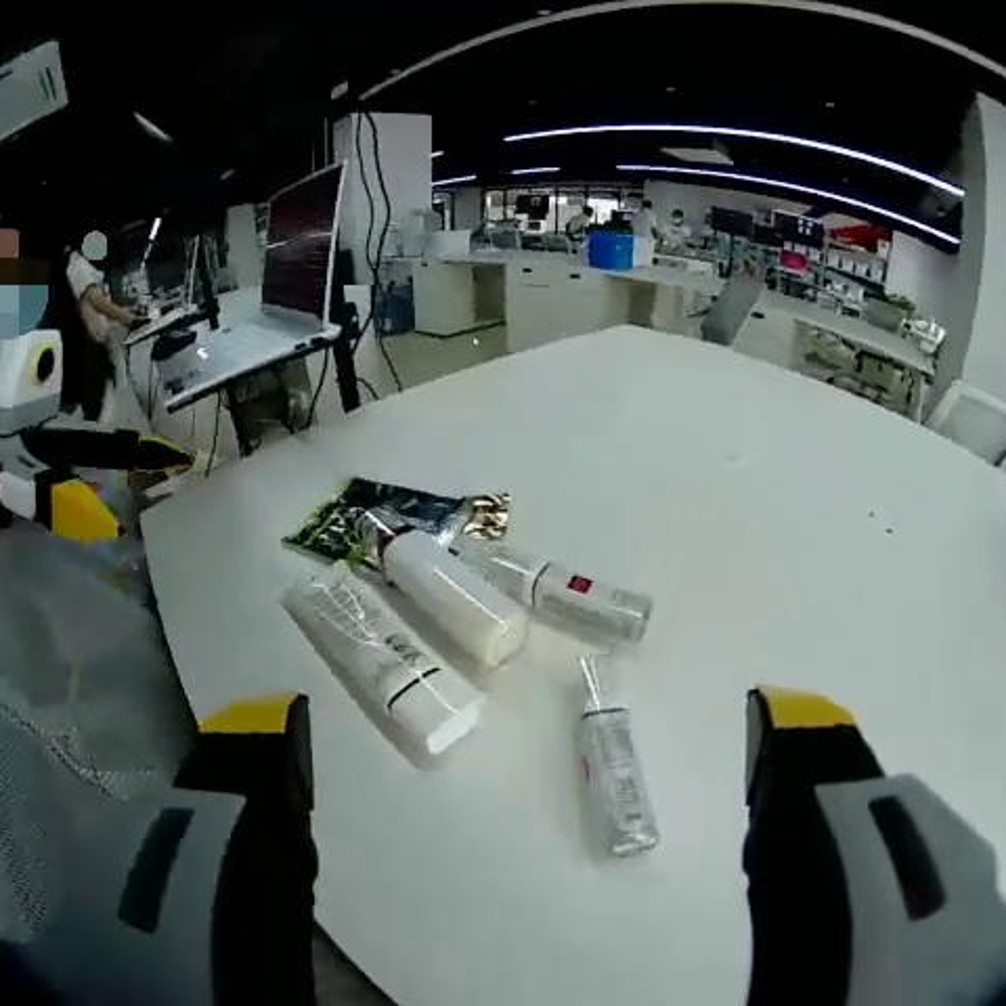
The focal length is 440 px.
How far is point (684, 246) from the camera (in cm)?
460.0
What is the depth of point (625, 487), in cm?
45.7
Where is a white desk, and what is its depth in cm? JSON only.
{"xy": [868, 608], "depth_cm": 30.1}
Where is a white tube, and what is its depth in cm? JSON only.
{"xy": [380, 661], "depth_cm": 24.5}
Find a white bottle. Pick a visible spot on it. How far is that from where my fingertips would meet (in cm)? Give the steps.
Where the fingertips would meet: at (564, 681), depth ≈ 12.8 cm
White bottle: at (453, 596), depth ≈ 28.2 cm
Forward = object depth - fingertip depth = 28.2 - 12.8 = 15.4 cm
Right of the fingertips ≈ -6.0 cm
Down from the fingertips ≈ 0.6 cm
Total distance = √(forward² + right² + down²) = √(15.4² + (-6.0)² + 0.6²) = 16.5 cm
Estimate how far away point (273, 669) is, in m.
0.262
